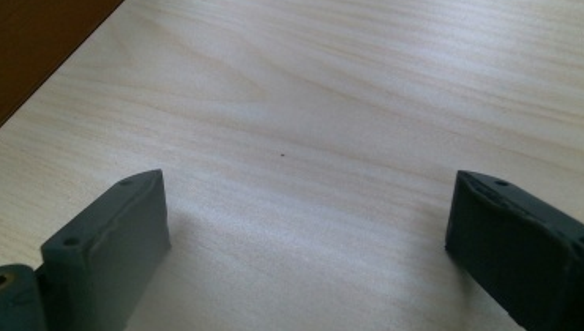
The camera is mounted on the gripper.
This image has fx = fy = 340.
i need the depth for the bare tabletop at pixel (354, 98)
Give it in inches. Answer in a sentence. It's 5.5in away.
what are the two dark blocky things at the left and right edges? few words The gripper's fingers
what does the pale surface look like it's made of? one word Wood
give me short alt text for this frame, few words Open gripper over an empty surface
